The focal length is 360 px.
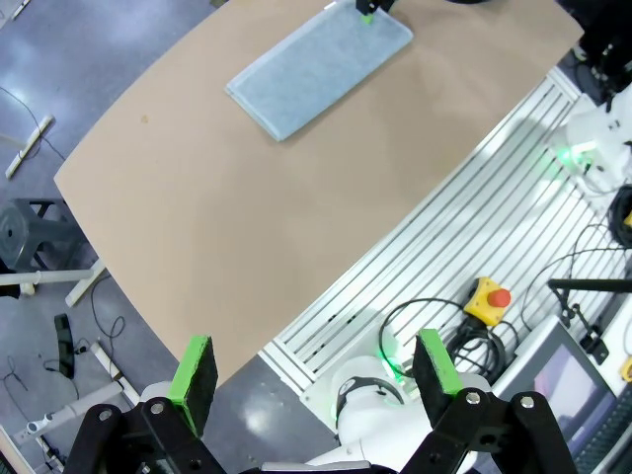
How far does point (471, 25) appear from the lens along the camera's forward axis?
0.613 meters

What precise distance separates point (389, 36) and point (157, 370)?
162.9cm

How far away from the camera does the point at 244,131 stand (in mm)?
632

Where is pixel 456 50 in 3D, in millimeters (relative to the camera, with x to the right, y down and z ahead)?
(286, -389, 612)

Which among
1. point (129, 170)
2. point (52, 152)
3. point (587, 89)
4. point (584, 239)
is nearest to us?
point (129, 170)

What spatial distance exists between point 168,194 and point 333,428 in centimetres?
59.1

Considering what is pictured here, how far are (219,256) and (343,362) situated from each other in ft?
1.122

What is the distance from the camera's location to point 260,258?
2.030ft

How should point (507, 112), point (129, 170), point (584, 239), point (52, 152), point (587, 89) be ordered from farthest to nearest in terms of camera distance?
point (52, 152) > point (587, 89) > point (584, 239) > point (129, 170) > point (507, 112)

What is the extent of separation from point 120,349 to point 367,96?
1.608 meters

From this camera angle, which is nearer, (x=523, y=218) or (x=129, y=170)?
(x=129, y=170)

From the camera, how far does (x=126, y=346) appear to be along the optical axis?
1538 mm

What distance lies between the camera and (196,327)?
621 millimetres

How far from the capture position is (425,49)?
61.7 cm

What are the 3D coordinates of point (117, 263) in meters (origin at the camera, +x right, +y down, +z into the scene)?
(-0.393, 0.039, 0.638)

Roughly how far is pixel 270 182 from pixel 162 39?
1603mm

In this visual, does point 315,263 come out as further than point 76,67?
No

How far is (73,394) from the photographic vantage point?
1.553 metres

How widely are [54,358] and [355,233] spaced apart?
192.9cm

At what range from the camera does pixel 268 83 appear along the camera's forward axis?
0.633m

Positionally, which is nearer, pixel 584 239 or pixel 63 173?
pixel 63 173

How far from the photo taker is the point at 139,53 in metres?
1.621

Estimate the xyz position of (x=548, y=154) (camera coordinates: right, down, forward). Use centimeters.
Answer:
(56.7, -21.6, 72.3)
